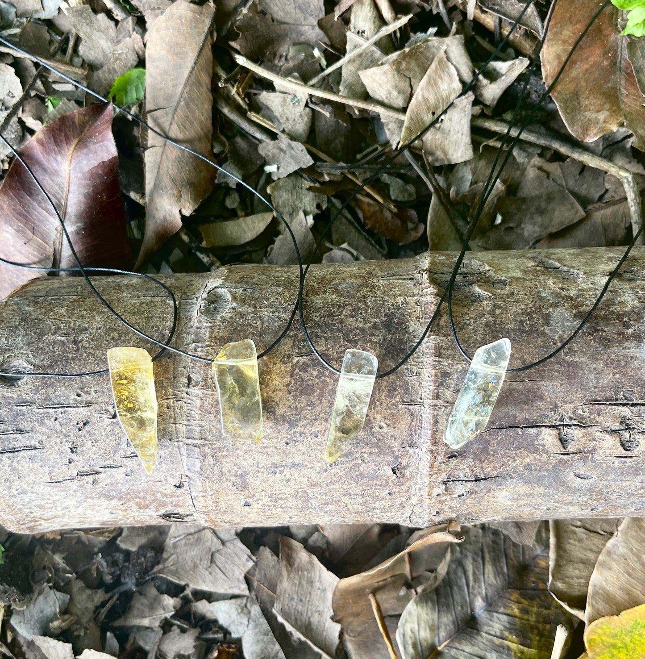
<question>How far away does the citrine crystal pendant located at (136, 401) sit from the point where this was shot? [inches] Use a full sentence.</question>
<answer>The citrine crystal pendant located at (136, 401) has a depth from the camera of 8.5 in.</answer>
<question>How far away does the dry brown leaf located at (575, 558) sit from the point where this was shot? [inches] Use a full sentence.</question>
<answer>The dry brown leaf located at (575, 558) has a depth from the camera of 10.5 in.</answer>
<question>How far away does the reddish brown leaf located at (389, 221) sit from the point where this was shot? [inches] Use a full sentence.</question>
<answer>The reddish brown leaf located at (389, 221) has a depth from the camera of 11.4 in.</answer>
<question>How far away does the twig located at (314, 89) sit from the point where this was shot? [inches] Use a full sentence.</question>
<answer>The twig located at (314, 89) has a depth from the camera of 11.0 in.</answer>
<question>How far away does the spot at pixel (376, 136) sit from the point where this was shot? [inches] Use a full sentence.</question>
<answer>The spot at pixel (376, 136) has a depth from the camera of 11.5 in.</answer>
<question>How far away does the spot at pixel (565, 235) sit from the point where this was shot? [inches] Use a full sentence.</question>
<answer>The spot at pixel (565, 235) has a depth from the camera of 11.0 in.</answer>
